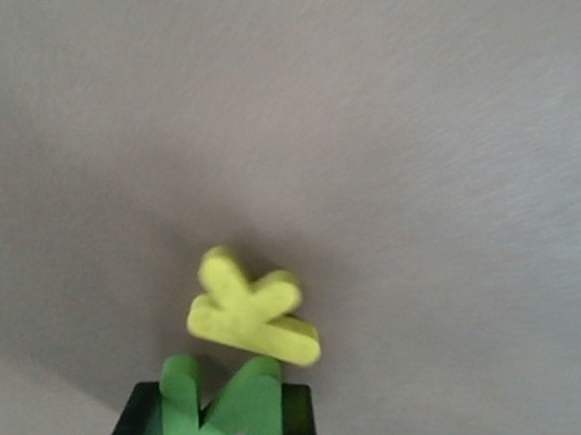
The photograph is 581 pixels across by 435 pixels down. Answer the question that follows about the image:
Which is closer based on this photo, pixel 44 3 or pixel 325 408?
pixel 44 3

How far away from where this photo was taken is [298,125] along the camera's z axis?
14.6 cm

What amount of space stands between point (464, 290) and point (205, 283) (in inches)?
2.56

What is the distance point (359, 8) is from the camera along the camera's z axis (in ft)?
0.453

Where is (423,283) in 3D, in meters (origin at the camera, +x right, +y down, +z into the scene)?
(0.033, 0.017, 0.158)

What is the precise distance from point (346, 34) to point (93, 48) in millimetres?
58

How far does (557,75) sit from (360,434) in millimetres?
104

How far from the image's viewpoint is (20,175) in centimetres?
14.8

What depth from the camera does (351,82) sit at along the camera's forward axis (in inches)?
5.63

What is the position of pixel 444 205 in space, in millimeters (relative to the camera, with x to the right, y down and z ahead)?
(37, -3, 152)

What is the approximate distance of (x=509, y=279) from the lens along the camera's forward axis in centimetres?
15.8

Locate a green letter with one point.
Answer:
(218, 415)

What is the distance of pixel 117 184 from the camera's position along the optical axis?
149 mm

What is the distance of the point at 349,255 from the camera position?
15.5 centimetres

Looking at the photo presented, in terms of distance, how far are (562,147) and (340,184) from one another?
0.173 ft

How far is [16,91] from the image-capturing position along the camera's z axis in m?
0.142

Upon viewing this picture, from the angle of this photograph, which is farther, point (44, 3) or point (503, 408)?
point (503, 408)
